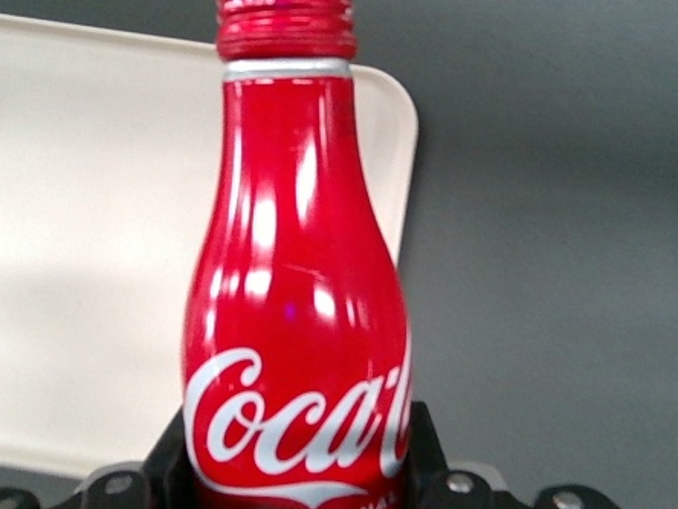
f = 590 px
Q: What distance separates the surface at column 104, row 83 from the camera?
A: 34.9 cm
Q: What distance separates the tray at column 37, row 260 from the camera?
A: 35.6 cm
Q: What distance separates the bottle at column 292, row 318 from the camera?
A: 11.1 cm
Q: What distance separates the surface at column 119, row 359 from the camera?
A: 35.9 cm
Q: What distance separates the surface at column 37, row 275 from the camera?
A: 35.6 cm
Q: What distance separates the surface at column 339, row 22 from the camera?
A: 11.3 cm
